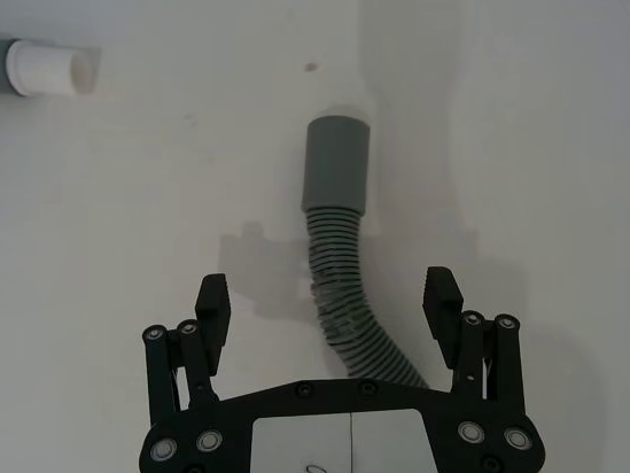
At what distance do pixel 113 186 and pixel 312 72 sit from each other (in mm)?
105

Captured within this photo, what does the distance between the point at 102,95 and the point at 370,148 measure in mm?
128

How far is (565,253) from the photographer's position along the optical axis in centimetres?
18.7

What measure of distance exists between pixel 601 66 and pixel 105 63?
224 mm

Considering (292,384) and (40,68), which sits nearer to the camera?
(292,384)

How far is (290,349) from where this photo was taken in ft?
0.63

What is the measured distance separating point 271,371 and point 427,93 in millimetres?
139

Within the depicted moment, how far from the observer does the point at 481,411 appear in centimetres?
11.1

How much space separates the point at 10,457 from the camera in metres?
0.20

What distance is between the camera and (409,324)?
0.19 meters

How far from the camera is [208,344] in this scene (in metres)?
0.15

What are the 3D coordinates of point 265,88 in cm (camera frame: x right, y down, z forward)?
(-2.2, -6.7, 20.4)

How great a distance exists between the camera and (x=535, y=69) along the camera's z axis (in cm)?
19.5

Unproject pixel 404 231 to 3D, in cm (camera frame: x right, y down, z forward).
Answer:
(3.8, -0.2, 19.3)

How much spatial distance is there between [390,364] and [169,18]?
0.18m

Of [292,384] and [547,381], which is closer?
[292,384]

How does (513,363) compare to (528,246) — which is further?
(528,246)

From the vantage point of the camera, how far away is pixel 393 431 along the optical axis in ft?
0.34

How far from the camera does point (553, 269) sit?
0.614 feet

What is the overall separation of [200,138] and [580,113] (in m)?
0.17

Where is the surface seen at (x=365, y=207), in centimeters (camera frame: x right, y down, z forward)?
(2.0, -1.2, 18.2)
